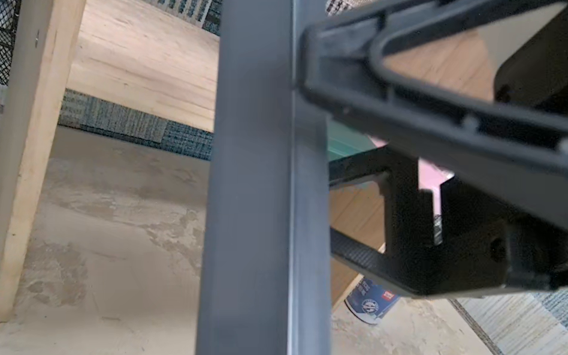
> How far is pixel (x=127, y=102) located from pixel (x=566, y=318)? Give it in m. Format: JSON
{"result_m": 0.800}
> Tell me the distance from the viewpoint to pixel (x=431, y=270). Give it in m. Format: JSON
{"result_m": 0.164}
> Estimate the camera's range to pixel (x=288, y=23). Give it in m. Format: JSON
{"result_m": 0.087}
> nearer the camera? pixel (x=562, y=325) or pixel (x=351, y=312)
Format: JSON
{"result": "pixel (x=351, y=312)"}
